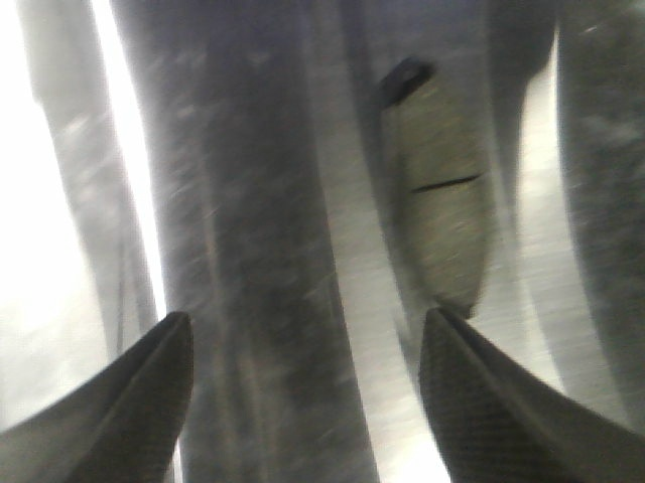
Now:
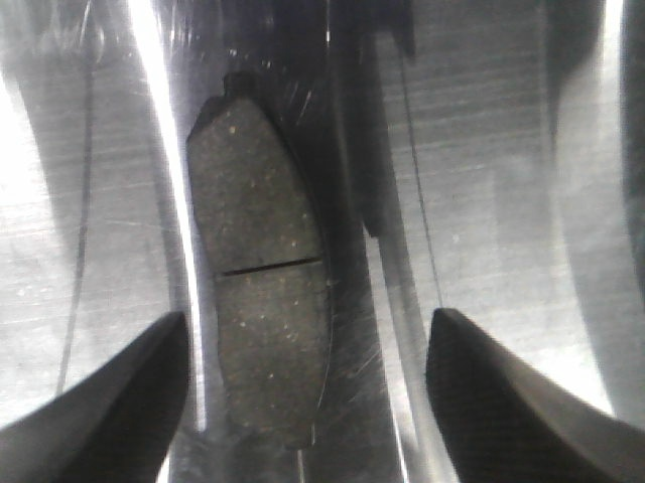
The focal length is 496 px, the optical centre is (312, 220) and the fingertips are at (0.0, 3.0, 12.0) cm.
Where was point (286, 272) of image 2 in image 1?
[459, 186]
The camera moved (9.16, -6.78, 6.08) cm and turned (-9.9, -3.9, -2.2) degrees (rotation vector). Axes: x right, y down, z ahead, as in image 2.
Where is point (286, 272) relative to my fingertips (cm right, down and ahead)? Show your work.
In image 1: (459, 186)
Lens distortion: small
With the camera's turn undone = (459, 186) rotated by (9.9, 3.9, 2.2) degrees = (504, 103)
Disparity in x = 504 − 286 = 218 px
Pixels from centre = 504 − 312 = 192 px
Depth = (focal length × move right − pixels from centre × move ahead) ÷ disparity = (496 × 9.16 − 192 × 6.08) ÷ 218 = (4543.36 − 1167.36) ÷ 218 = 3376 ÷ 218 = 15.5 cm
Right of the camera = (x − centre x) × depth ÷ focal length = (286 − 312) × 15.5 ÷ 496 = -0.8 cm
Down from the camera = (y − centre y) × depth ÷ focal length = (272 − 220) × 15.5 ÷ 496 = 1.6 cm
Offset = (right, down, depth) − fingertips = (-0.8, 1.6, 15.5) − (0.0, 3.0, 12.0) = (-0.8, -1.4, 3.5) cm
Between the fingers? no
